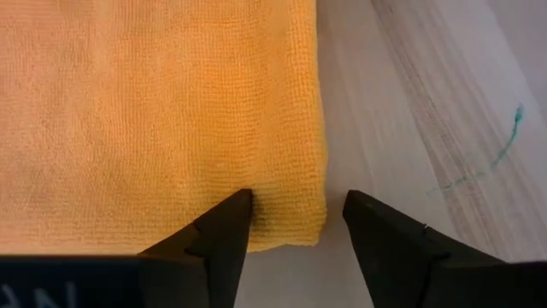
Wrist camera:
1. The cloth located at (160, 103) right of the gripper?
no
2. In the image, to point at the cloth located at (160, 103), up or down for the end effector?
up
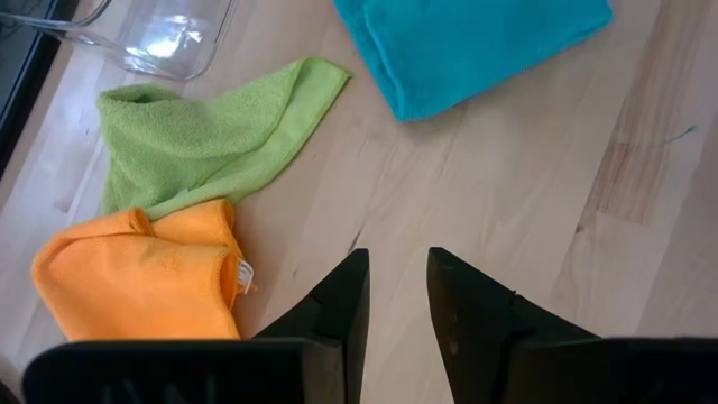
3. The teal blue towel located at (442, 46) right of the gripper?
yes
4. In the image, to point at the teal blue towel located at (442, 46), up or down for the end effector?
up
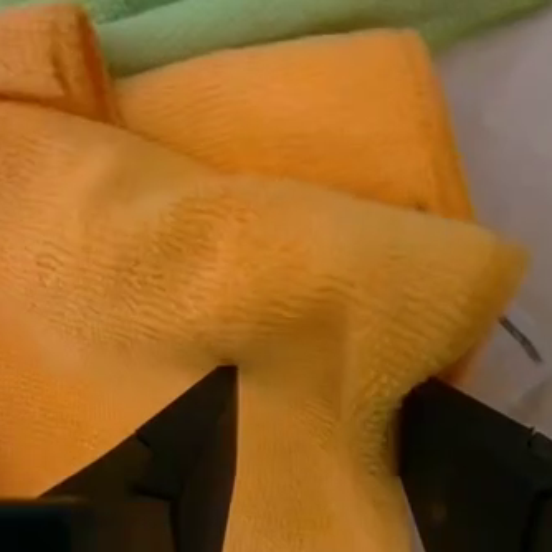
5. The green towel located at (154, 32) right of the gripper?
no
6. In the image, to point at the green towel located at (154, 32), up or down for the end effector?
up
